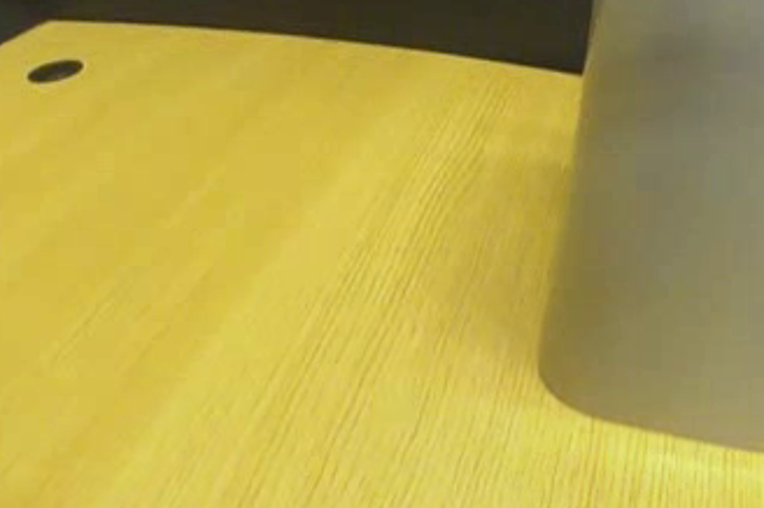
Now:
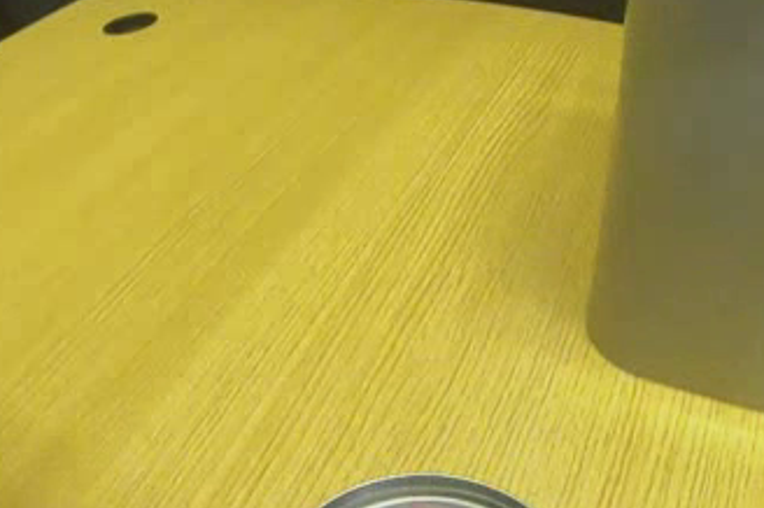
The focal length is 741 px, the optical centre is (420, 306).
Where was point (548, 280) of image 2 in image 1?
[498, 327]
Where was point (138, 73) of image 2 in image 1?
[69, 122]
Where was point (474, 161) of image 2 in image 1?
[413, 210]
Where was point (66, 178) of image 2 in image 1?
[5, 231]
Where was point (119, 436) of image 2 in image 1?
[86, 497]
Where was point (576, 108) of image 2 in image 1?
[511, 154]
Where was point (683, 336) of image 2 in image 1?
[637, 376]
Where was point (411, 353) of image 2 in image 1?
[371, 403]
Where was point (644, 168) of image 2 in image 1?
[599, 219]
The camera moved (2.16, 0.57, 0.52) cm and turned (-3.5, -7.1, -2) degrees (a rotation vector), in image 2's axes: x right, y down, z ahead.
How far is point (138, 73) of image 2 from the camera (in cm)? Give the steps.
Same point in image 1: (69, 122)
Lens distortion: too large to triangulate
Depth ~ 54.2 cm
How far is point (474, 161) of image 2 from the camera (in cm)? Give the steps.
Same point in image 1: (413, 210)
Lens distortion: too large to triangulate
Depth ~ 43.7 cm
